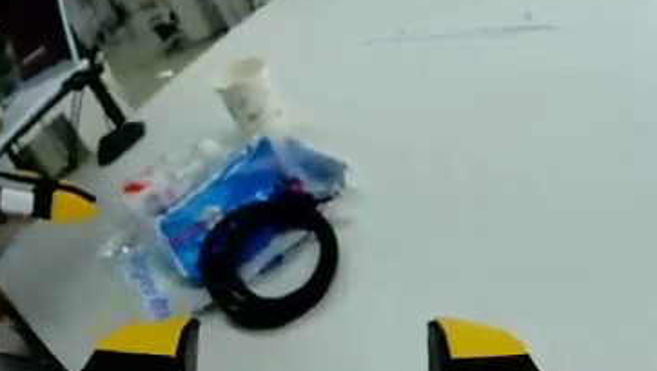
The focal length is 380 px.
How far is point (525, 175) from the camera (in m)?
0.264
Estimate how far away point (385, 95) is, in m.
0.434
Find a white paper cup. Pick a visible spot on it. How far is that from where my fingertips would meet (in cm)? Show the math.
Where the fingertips would meet: pixel (335, 296), depth ≈ 12.8 cm
White paper cup: pixel (245, 90), depth ≈ 40.5 cm
Forward = object depth - fingertip depth = 40.5 - 12.8 = 27.7 cm
Right of the fingertips ≈ -7.3 cm
Down from the fingertips ≈ -10.9 cm
Straight-line distance = sqrt(forward^2 + right^2 + down^2) = sqrt(27.7^2 + (-7.3)^2 + (-10.9)^2) = 30.6 cm
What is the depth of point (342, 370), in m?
0.199
